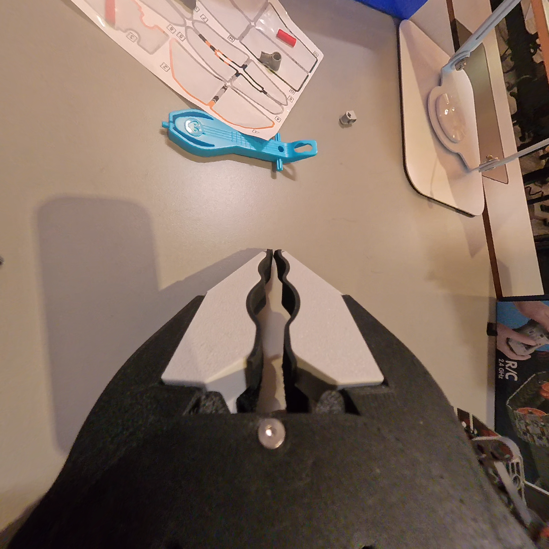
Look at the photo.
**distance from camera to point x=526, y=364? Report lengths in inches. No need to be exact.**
~10 in

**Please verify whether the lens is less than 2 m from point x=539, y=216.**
no

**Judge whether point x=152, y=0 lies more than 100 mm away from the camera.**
yes

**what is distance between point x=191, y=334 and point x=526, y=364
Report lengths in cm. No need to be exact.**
~37 cm

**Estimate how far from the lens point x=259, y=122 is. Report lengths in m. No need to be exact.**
~0.16 m

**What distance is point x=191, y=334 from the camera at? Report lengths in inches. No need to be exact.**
~3 in

